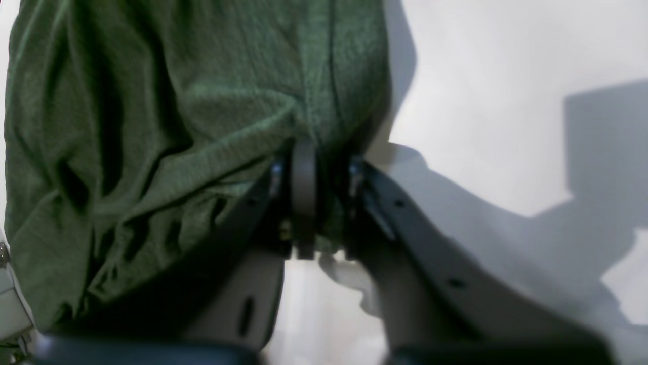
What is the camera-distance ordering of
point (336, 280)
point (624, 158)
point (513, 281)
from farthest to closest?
point (336, 280), point (513, 281), point (624, 158)

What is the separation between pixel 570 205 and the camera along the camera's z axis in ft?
0.271

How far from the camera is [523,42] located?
81mm

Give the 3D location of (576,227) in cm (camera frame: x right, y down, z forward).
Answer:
(7.6, 1.4, 8.3)

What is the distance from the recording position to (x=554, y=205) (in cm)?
8.5

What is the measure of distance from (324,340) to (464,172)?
0.369 ft

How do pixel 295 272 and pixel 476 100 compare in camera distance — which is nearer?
pixel 476 100

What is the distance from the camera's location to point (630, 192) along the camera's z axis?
7.5 centimetres

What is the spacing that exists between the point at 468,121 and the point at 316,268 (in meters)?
0.095

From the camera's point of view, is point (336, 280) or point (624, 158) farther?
point (336, 280)

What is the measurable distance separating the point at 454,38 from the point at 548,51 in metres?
0.026

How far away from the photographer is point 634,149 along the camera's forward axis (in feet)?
0.240

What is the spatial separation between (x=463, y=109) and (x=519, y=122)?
0.054 ft

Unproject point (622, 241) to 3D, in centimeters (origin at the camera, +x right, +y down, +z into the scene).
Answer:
(8.6, 1.7, 7.8)

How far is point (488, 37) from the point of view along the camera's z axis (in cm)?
8.5

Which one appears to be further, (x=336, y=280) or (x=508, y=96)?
(x=336, y=280)

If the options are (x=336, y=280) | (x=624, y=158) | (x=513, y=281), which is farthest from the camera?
(x=336, y=280)

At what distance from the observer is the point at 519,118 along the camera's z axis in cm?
8.5

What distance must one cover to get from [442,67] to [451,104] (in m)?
0.013

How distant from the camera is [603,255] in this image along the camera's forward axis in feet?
0.268

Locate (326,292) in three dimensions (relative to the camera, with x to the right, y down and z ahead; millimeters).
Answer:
(1, 55, 139)

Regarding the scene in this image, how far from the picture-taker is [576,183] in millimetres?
81

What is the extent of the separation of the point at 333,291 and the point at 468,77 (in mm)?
108
